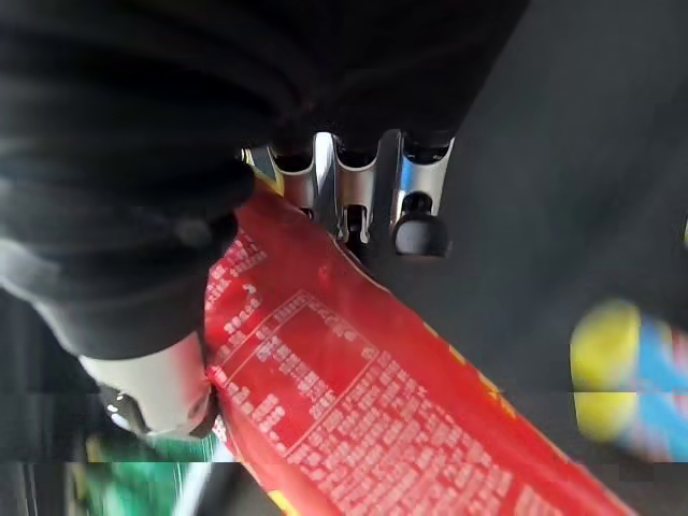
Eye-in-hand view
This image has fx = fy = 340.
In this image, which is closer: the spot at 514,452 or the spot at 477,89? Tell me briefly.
The spot at 477,89, by the look of it.
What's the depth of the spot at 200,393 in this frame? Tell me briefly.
Around 81 millimetres.
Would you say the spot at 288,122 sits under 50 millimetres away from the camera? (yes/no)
no
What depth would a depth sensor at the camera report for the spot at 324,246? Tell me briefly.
Maybe 112 millimetres.
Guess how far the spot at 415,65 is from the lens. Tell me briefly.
The spot at 415,65 sits about 66 millimetres away.
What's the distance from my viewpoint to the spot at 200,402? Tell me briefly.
82 millimetres or so.
